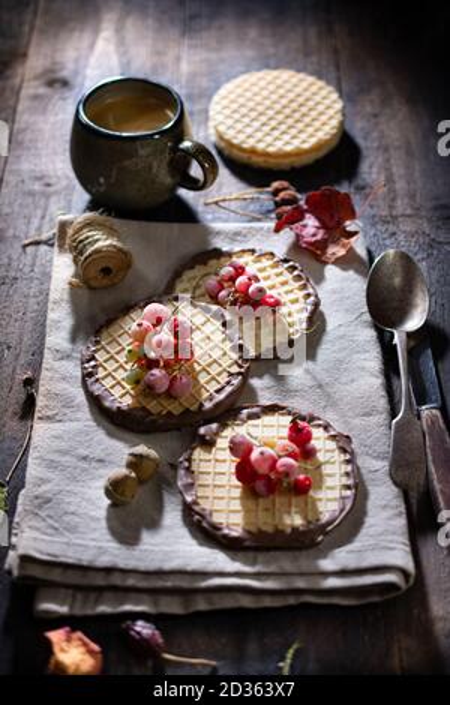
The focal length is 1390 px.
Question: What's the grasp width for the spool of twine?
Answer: ~32 millimeters

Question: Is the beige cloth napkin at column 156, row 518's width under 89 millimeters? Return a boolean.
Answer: False

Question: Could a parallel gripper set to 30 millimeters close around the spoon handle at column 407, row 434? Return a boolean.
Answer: True

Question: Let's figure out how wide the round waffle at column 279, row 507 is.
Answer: ~98 millimeters

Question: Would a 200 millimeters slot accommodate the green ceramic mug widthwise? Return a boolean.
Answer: True

